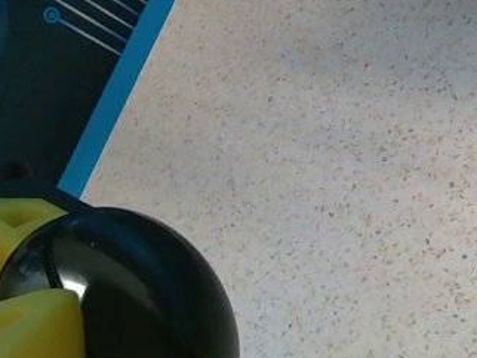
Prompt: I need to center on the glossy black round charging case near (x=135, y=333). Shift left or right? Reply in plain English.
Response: Left, I think.

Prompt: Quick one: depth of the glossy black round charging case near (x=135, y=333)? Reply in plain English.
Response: It's roughly 9.3 cm from the lens.

